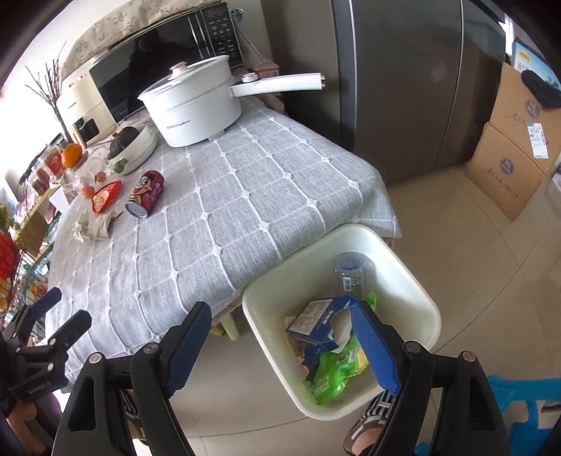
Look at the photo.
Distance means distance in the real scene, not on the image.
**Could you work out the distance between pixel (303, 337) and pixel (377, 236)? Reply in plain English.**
My estimate is 212 mm.

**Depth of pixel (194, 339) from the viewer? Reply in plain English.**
Close to 88 mm.

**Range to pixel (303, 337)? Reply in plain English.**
I'd estimate 357 mm.

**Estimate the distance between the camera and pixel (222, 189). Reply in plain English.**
341 mm from the camera.

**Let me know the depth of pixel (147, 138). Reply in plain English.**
Estimated at 446 mm.

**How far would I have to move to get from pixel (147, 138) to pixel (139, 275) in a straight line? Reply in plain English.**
About 404 mm, straight-line.

